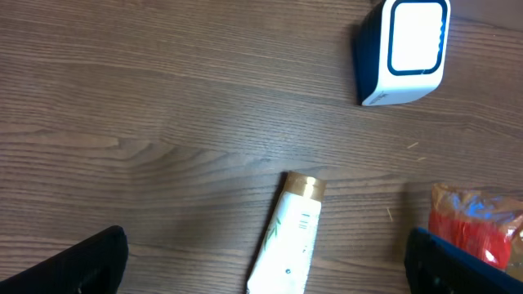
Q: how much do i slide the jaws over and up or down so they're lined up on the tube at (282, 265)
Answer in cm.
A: 2.2 right / 18.0 down
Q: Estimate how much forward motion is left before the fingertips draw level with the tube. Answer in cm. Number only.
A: 14.0
